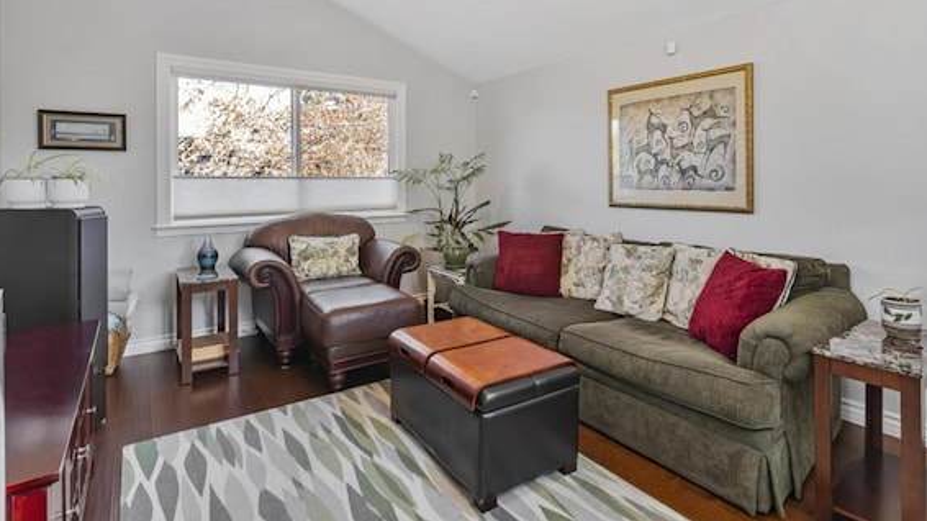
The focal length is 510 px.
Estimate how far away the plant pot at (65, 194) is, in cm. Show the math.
Edges: (46, 192), (90, 192)
Real span ≈ 20.9 cm
Apparent span = 90 - 46 = 44 px
Distance from the camera = focal length × real span / apparent span = 510 × 20.9 / 44 = 242.2 cm
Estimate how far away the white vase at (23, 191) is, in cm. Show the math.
Edges: (2, 193), (46, 192)
Real span ≈ 19.5 cm
Apparent span = √((46 - 2)² + (193 - 192)²) = 44 px
Distance from the camera = focal length × real span / apparent span = 510 × 19.5 / 44 = 226.0 cm
